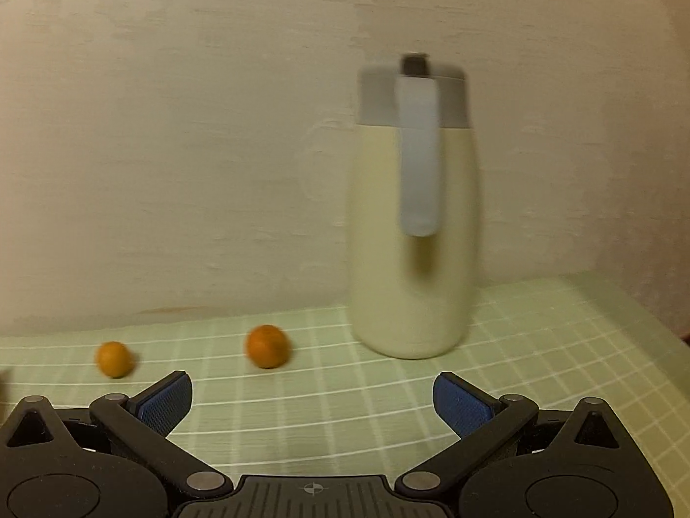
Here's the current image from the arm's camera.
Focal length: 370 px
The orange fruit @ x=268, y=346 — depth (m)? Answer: Roughly 0.342 metres
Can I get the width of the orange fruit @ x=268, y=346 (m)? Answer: Roughly 0.044 metres
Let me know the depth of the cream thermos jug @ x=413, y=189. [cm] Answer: Roughly 23.0 centimetres
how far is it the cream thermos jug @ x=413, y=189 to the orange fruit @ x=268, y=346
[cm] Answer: Roughly 19.6 centimetres
